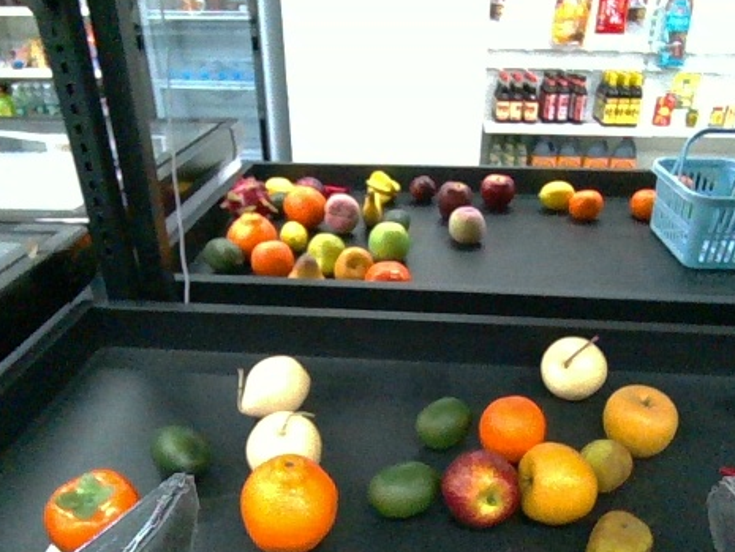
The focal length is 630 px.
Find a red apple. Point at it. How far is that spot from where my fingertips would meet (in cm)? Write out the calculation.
Where the fingertips would meet: pixel (446, 500), depth ≈ 10.0 cm
Red apple: pixel (481, 487), depth ≈ 66.5 cm
Ahead = object depth − fingertip depth = 66.5 − 10.0 = 56.5 cm
Right of the fingertips ≈ 8.1 cm
Down from the fingertips ≈ 11.4 cm
Total distance = √(ahead² + right² + down²) = √(56.5² + 8.1² + 11.4²) = 58.2 cm
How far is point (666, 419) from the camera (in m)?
0.781
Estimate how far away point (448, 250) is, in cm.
151.6
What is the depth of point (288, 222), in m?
1.533
